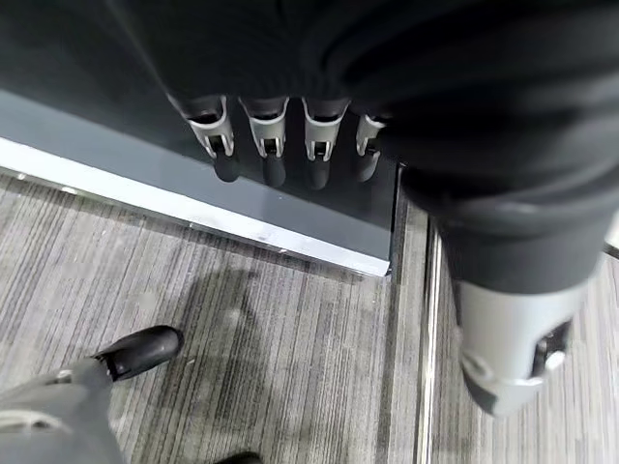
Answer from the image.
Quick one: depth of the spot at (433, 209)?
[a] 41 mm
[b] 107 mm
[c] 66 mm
[c] 66 mm
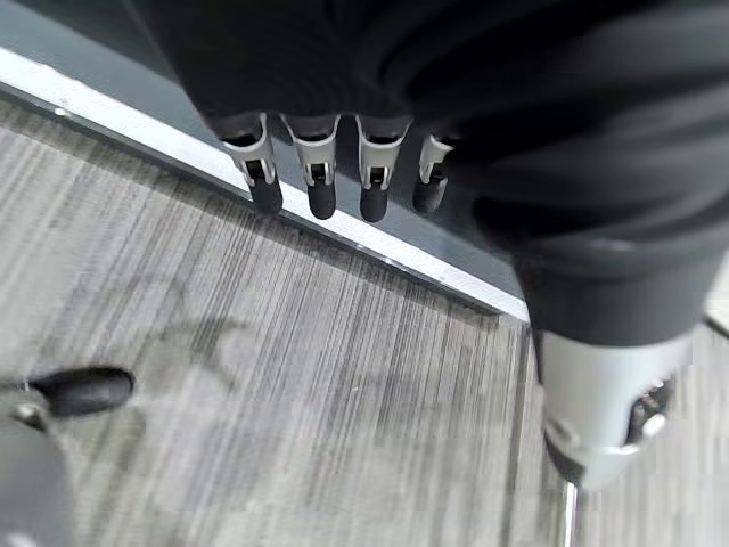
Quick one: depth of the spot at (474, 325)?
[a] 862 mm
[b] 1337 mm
[a] 862 mm
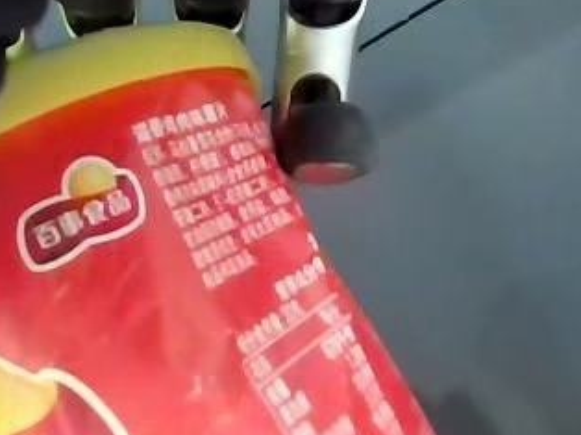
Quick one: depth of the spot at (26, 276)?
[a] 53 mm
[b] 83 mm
[b] 83 mm
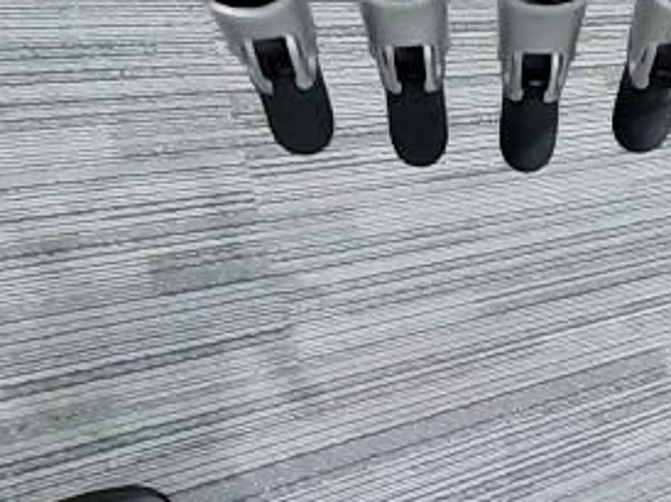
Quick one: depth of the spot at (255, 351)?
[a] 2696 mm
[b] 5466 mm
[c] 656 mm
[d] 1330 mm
[c] 656 mm
